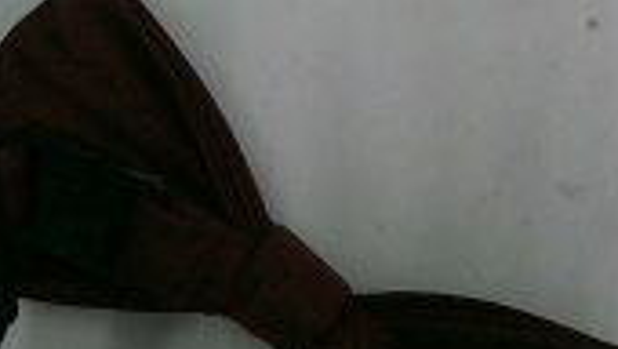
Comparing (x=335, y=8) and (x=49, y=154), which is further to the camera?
(x=335, y=8)

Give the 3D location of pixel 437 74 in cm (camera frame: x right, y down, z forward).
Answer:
(2.4, -1.9, 14.6)

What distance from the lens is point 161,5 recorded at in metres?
0.144

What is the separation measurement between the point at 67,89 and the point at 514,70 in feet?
0.264

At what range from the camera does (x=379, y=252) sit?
13.9 cm

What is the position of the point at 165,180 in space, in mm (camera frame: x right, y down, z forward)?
(-21, 1, 115)

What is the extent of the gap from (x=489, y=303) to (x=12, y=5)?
0.098 metres

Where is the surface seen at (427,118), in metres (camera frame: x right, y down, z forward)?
(0.021, -0.010, 0.144)

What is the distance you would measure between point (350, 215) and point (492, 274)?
2.7 centimetres

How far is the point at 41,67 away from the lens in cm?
11.7

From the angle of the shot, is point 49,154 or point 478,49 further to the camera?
point 478,49

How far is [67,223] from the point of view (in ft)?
0.362

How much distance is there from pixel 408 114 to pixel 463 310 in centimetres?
3.7

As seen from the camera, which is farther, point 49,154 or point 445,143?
point 445,143

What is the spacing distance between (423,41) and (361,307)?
5.1 cm

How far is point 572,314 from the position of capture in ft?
0.459

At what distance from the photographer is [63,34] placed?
0.117 m

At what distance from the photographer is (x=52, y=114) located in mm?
116

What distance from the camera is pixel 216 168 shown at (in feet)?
0.381

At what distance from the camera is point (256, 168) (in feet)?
0.458
